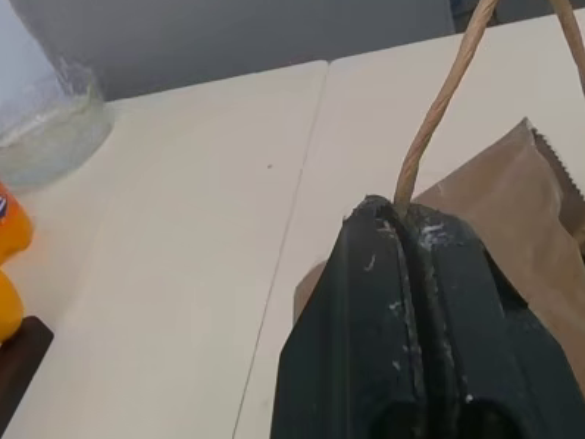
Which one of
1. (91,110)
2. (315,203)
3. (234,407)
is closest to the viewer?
(234,407)

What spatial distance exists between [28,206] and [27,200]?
1.3cm

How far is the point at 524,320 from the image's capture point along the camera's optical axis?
0.07m

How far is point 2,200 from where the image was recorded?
1.660 ft

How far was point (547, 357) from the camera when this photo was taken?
0.06 meters

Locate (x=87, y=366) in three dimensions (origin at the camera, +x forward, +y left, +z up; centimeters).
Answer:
(41.0, 13.6, -9.7)

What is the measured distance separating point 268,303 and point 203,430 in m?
0.09

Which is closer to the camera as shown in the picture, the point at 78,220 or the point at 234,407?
the point at 234,407

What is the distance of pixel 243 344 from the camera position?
373 mm

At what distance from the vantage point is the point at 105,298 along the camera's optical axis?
1.482ft

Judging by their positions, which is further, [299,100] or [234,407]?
[299,100]

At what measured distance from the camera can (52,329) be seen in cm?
44.6

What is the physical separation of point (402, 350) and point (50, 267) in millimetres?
486

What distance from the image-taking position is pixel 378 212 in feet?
0.29

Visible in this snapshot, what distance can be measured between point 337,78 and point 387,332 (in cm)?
53.6

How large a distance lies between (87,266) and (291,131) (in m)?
0.21

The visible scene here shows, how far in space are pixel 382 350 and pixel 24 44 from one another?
795 mm

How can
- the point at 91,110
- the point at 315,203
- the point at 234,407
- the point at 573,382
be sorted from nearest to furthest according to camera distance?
the point at 573,382 → the point at 234,407 → the point at 315,203 → the point at 91,110

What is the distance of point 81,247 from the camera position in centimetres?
50.9

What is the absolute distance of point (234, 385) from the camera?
1.161 ft

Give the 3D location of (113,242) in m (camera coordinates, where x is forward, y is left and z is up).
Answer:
(0.498, 0.146, -0.019)

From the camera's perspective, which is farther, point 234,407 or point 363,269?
point 234,407

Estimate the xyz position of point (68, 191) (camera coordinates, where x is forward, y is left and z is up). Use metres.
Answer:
(0.584, 0.216, 0.028)
